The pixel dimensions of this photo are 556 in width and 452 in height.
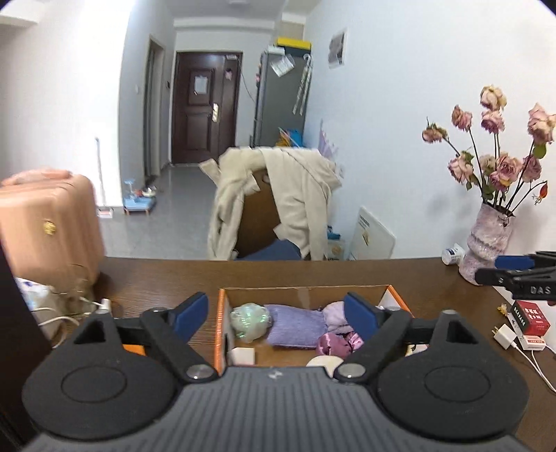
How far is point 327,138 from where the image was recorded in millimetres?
2137

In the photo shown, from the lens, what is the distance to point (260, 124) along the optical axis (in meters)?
2.753

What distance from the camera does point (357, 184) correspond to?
1620 millimetres

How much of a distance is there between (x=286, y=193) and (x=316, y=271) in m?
0.534

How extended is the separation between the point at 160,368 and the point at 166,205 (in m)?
2.940

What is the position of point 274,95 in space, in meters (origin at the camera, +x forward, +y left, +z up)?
(2.597, 0.031, 1.511)

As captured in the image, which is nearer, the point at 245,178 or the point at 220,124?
the point at 245,178

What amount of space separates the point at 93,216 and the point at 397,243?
123.2cm

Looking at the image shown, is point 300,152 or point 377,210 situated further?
point 377,210

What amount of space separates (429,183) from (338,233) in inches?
38.61

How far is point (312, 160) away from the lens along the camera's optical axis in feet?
3.495

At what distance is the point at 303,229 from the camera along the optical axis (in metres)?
1.107

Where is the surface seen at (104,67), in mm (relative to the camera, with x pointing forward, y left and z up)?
(1700, 1659, 1576)

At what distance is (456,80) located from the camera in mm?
694

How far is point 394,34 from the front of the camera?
100.0 cm

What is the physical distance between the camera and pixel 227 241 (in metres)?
1.083

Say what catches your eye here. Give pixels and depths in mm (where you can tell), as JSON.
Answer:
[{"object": "iridescent crinkled plastic ball", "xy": [250, 319], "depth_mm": 393}, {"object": "orange-edged cardboard box", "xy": [219, 313]}, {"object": "shiny magenta satin scrunchie", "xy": [335, 342], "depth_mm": 359}, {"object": "woven lavender fabric pouch", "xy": [295, 325], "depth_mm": 409}]

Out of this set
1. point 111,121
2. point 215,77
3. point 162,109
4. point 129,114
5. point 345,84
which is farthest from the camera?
point 215,77
